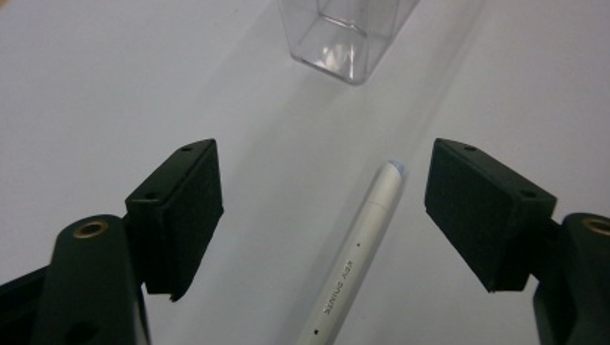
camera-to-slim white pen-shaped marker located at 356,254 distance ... 16.8cm.
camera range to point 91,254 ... 6.3cm.
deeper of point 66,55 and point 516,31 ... Point 66,55.
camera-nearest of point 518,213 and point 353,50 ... Point 518,213.
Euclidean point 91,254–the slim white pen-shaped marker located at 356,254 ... 12.9cm.
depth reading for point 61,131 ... 23.8cm.
